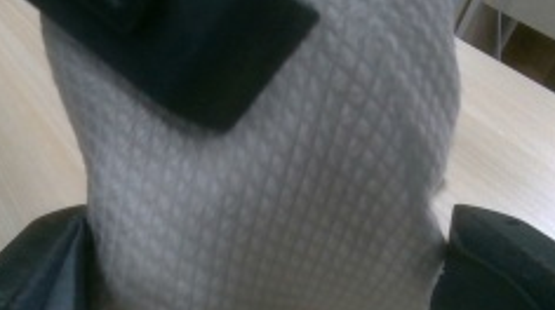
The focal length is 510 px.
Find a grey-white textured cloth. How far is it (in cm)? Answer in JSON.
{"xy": [269, 233], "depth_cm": 8.8}
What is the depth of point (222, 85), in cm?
7.2
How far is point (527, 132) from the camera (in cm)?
39.0
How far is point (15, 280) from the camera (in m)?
0.07
